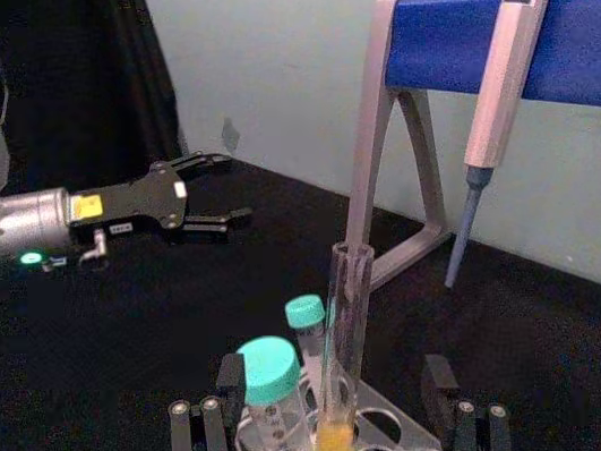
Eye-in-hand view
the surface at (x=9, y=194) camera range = 87.4 cm
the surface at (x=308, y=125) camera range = 67.9 cm
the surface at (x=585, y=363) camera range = 34.3 cm
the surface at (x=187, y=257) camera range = 55.7 cm
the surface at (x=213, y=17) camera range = 74.6 cm
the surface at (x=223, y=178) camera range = 79.4 cm
